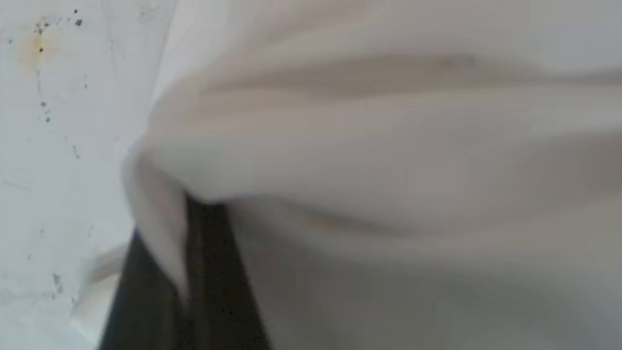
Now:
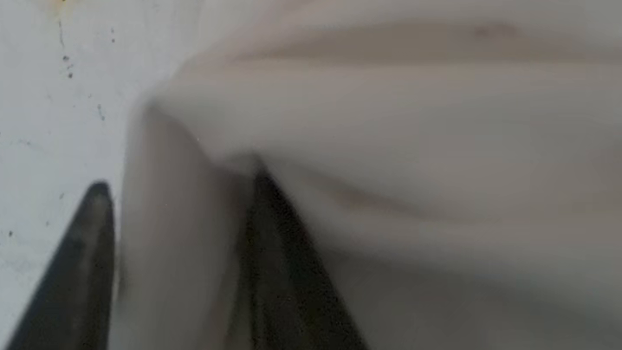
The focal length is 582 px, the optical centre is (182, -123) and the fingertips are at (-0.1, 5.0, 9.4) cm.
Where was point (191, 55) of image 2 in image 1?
[158, 96]
